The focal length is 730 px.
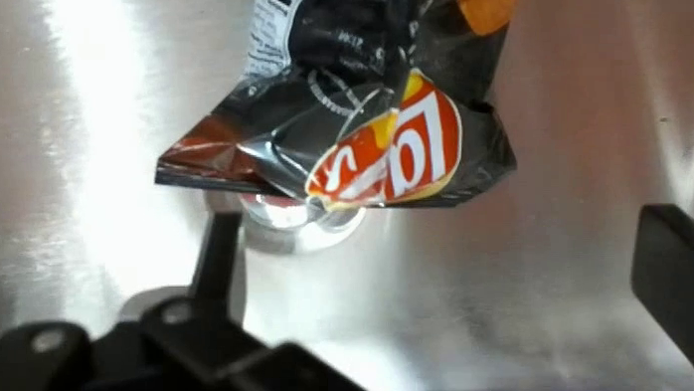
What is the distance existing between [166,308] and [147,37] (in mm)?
161

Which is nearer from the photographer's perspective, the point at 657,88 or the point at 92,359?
the point at 92,359

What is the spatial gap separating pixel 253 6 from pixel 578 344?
0.651 ft

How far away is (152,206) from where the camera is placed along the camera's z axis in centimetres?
29.8

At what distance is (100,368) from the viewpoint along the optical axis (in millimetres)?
110

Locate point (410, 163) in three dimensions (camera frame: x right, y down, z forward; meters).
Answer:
(0.019, -0.010, 0.223)

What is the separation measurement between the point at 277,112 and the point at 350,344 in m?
0.151

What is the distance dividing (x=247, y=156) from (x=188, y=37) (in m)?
0.055

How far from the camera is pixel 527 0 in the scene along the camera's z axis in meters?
0.233

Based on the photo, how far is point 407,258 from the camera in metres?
0.309

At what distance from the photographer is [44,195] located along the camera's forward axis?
294 mm

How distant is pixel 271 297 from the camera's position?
329 millimetres

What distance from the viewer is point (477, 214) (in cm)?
29.2

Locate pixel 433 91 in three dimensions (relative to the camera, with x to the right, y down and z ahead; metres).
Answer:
(0.026, -0.032, 0.222)

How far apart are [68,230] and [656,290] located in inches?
9.30

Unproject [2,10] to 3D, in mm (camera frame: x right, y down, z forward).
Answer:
(-120, -64, 243)

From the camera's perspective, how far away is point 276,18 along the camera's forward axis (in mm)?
225

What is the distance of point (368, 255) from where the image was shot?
1.017 ft

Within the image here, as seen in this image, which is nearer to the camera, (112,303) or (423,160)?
(423,160)

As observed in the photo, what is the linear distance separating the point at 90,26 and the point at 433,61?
0.396ft

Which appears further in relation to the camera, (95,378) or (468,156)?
(468,156)

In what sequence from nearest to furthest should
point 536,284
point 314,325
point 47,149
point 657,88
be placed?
point 657,88, point 47,149, point 536,284, point 314,325

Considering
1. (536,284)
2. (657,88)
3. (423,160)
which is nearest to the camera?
(423,160)
